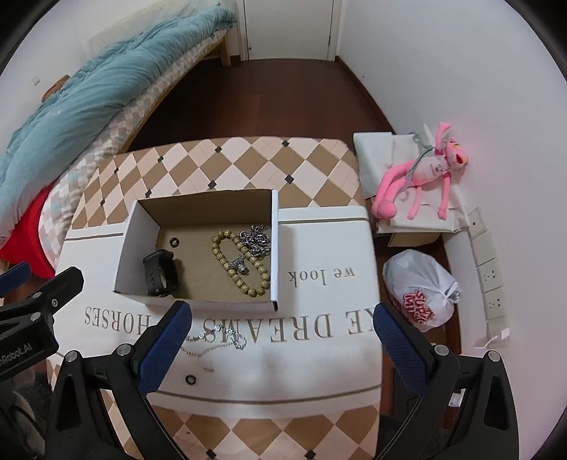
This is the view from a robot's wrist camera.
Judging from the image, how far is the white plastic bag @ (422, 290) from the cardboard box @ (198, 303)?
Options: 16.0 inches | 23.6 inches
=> 23.6 inches
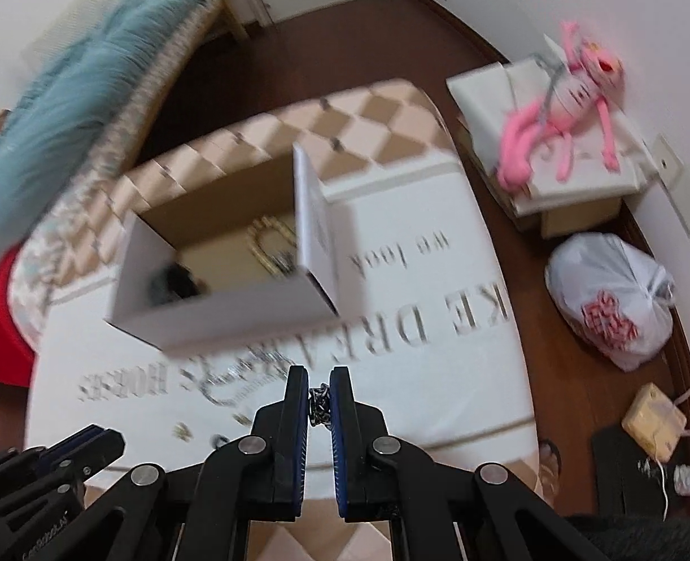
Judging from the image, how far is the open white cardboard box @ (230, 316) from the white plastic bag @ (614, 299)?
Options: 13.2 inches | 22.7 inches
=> 22.7 inches
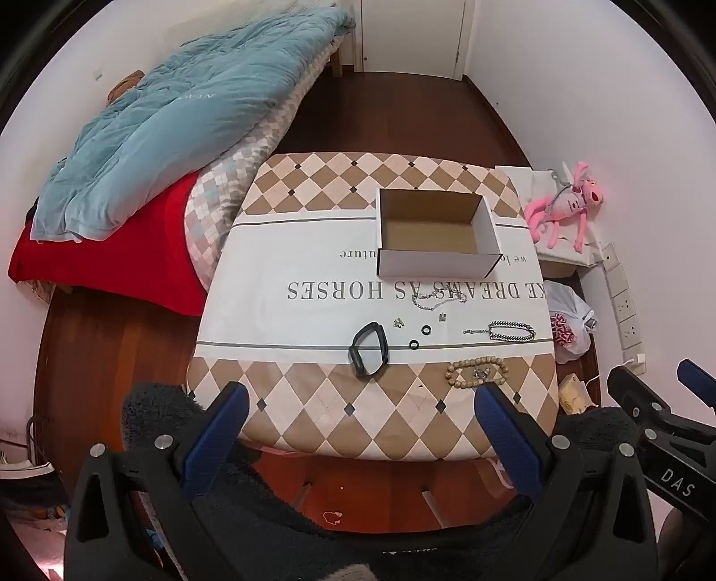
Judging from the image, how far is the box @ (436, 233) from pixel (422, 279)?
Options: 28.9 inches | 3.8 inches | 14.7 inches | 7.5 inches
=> 3.8 inches
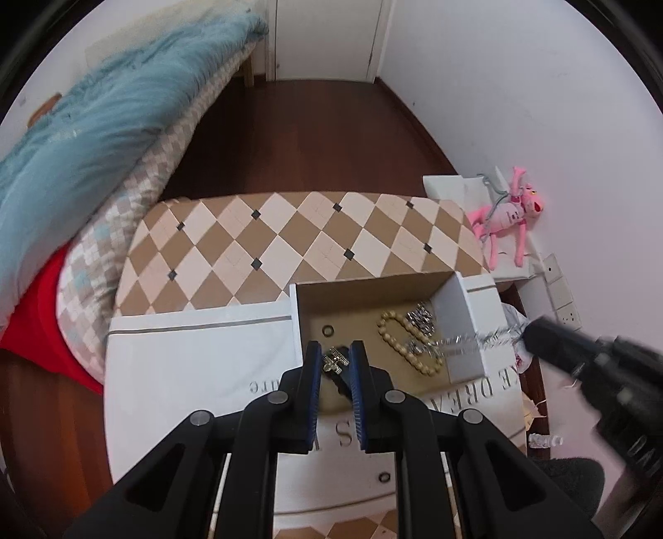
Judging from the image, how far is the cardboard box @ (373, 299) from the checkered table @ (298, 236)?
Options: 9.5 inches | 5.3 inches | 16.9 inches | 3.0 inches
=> 5.3 inches
